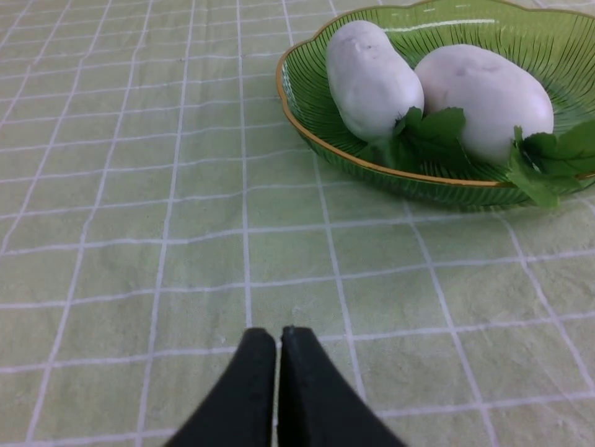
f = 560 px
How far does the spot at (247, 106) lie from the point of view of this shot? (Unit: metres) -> 0.429 m
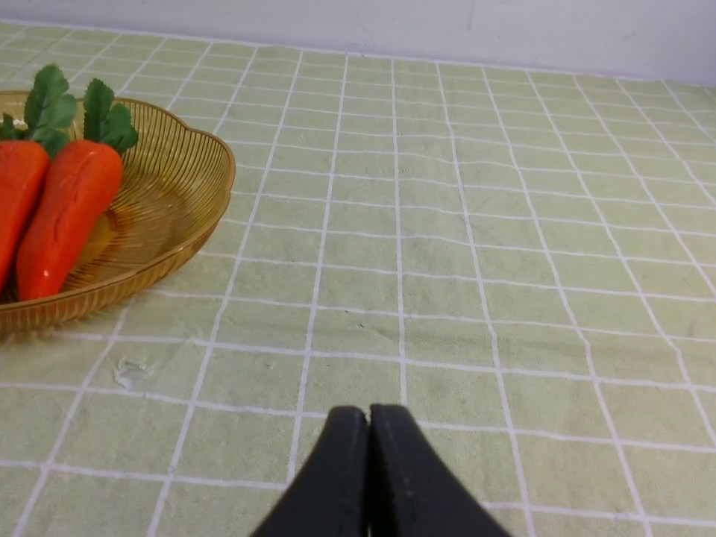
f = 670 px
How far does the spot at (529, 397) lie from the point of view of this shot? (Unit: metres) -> 0.322 m
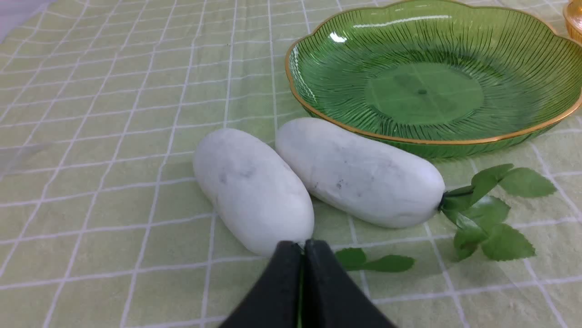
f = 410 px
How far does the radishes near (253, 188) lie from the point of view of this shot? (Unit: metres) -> 0.239 m
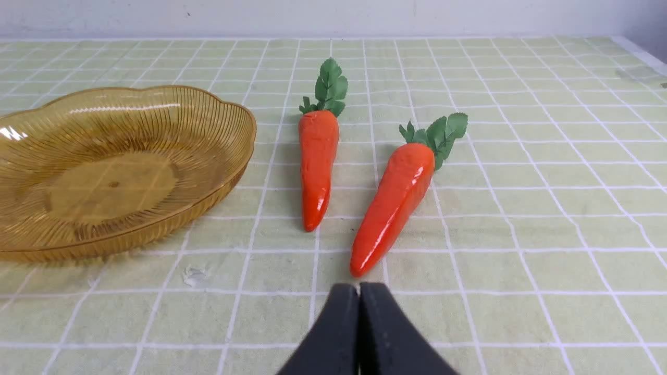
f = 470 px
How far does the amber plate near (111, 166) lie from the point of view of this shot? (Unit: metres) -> 0.429 m
